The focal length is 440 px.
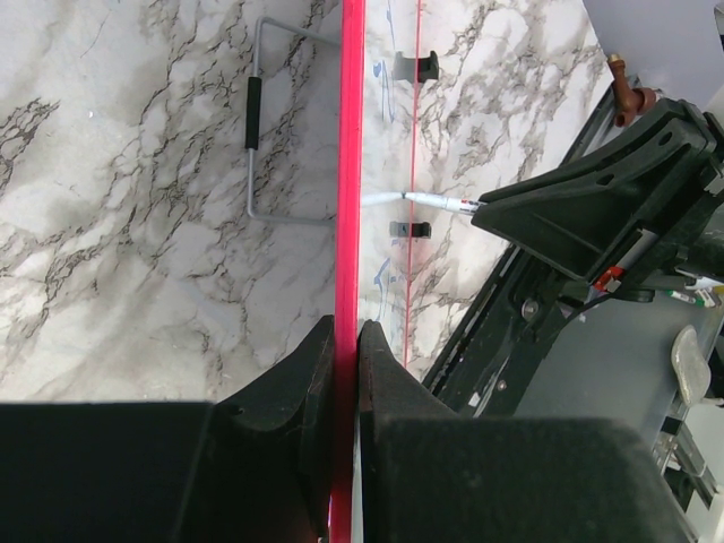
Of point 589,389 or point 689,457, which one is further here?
point 689,457

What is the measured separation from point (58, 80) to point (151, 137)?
0.058 meters

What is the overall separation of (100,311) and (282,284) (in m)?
0.130

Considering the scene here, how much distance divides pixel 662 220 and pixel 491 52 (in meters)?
0.320

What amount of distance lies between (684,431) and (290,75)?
0.884 meters

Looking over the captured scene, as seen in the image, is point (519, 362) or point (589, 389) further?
point (589, 389)

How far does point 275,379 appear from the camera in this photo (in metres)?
0.092

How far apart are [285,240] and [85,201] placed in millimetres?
140

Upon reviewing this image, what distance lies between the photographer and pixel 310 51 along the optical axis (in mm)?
359

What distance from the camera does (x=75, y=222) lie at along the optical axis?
0.279m

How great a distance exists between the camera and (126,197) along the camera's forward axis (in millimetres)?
294

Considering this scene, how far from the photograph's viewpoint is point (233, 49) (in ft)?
1.065

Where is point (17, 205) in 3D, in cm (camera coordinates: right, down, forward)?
(-20.8, -4.3, 26.2)

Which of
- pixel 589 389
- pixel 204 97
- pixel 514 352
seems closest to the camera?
pixel 204 97

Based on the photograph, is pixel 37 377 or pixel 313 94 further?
pixel 313 94

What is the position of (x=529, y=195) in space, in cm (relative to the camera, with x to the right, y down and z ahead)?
(10.1, -5.0, 27.0)

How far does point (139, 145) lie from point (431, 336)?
1.026 ft

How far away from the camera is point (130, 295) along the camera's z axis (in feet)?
0.983

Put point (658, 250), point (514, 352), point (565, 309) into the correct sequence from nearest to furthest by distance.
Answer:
1. point (658, 250)
2. point (514, 352)
3. point (565, 309)

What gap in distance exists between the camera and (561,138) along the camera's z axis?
22.06 inches

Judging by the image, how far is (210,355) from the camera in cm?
33.3

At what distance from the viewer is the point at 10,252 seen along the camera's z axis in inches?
10.30

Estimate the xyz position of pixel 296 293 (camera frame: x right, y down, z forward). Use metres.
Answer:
(-0.057, 0.014, 0.369)
